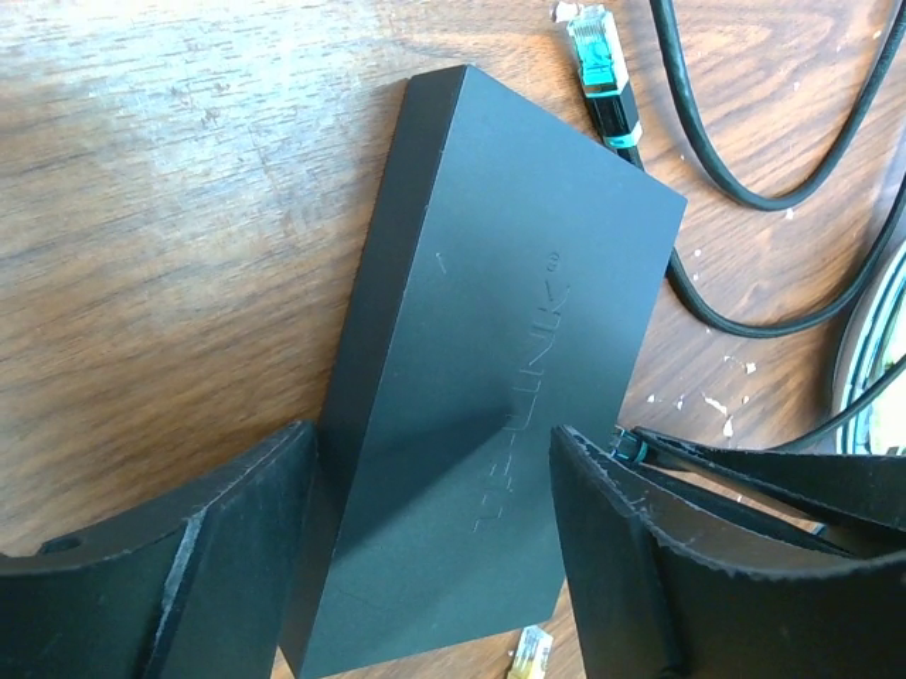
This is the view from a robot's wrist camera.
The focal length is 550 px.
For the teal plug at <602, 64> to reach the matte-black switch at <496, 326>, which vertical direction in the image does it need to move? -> Down.
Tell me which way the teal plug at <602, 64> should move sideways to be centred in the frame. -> Left.
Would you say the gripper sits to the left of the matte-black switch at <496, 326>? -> Yes.
